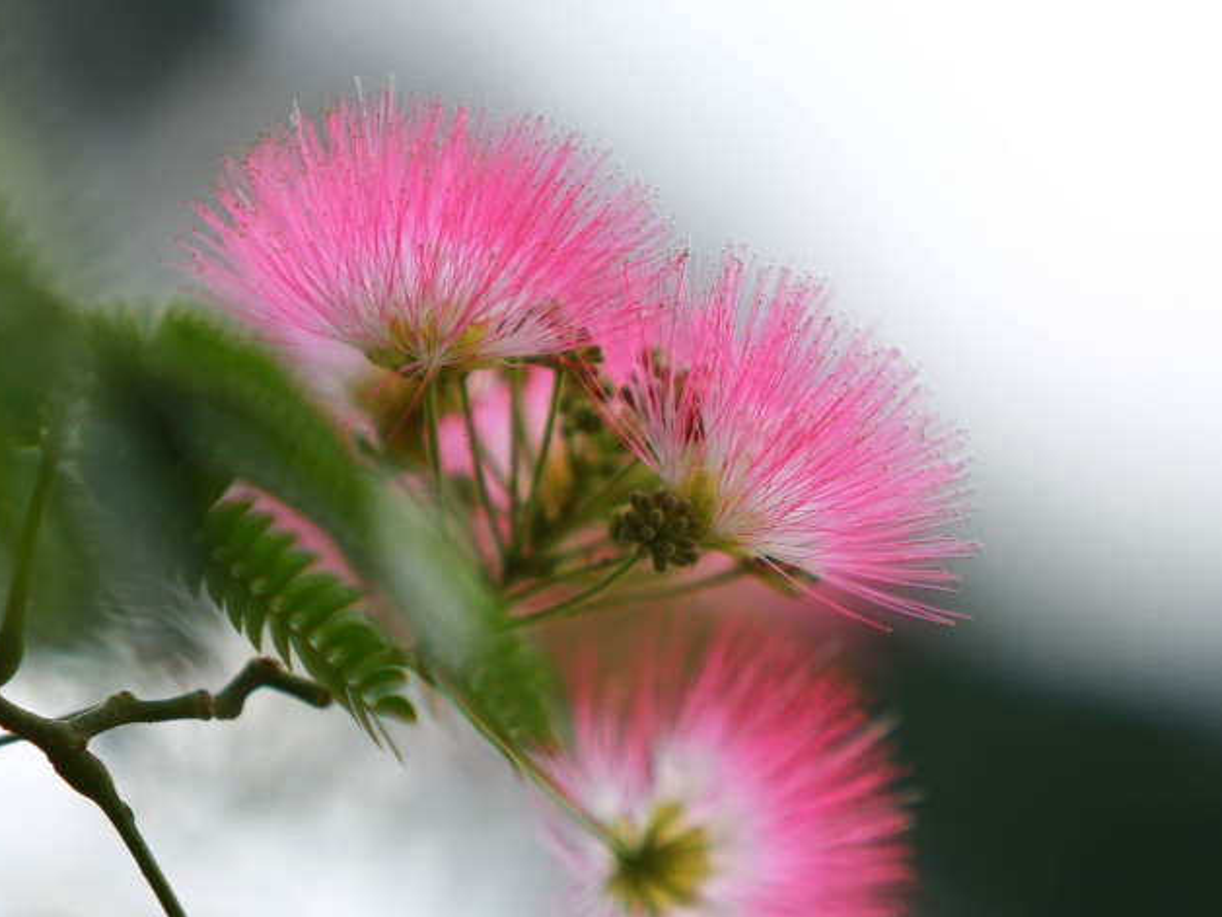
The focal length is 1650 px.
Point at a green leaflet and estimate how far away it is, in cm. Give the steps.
Pixel: (300, 612)
Edge pixels: (207, 518), (409, 721)
Size in the image = √((409 - 207)² + (721 - 518)²) = 286 px
True size ≈ 2.4 cm
Depth = focal length × true size / size in the image = 1650 × 2.4 / 286 = 13.8 cm
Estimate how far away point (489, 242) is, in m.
0.170
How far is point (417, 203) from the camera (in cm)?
17.1
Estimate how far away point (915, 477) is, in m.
0.178
